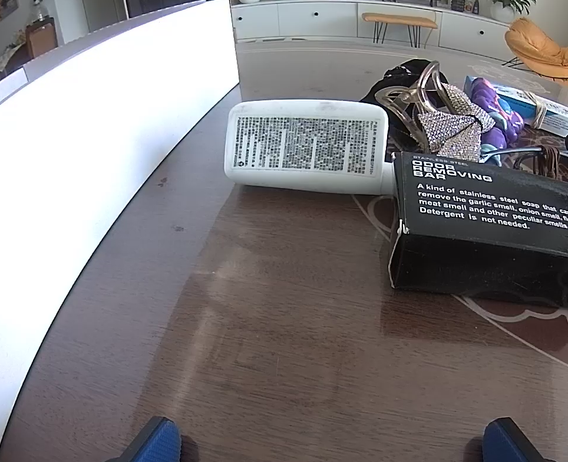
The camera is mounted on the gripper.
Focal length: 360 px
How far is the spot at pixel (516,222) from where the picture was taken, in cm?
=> 10.9 cm.
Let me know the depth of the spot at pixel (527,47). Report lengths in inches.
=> 57.5 in.
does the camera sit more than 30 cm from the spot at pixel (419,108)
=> No.
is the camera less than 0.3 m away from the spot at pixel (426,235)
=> Yes.
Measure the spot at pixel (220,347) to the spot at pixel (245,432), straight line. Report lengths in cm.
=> 3.7 cm.
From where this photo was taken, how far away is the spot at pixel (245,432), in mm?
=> 107 mm.
